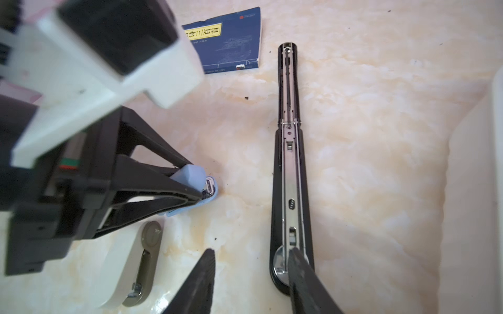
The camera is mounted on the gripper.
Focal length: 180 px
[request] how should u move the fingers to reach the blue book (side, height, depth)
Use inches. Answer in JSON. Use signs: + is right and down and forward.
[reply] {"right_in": -1.7, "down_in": -5.0, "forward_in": 12.9}
